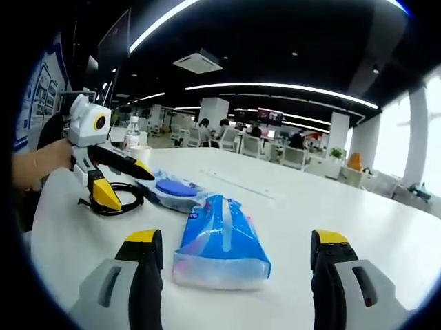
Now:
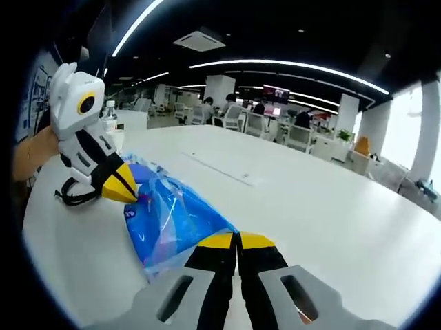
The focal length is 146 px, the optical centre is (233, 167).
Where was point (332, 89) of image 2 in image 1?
[323, 109]
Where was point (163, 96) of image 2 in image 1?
[158, 117]
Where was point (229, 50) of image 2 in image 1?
[225, 73]
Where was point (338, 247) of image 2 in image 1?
[349, 235]
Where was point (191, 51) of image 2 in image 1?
[188, 72]
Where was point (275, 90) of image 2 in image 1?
[269, 113]
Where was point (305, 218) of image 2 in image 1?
[320, 219]
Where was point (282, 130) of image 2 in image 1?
[276, 152]
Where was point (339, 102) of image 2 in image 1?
[330, 120]
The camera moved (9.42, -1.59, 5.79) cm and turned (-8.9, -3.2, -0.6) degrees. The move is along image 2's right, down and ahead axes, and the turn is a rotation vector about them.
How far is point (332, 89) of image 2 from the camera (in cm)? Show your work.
In image 1: (323, 109)
Lens distortion: too large to triangulate
Estimated depth ≈ 357.1 cm
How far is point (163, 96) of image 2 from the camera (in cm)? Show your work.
In image 1: (158, 117)
Lens distortion: too large to triangulate
Estimated depth ≈ 442.8 cm
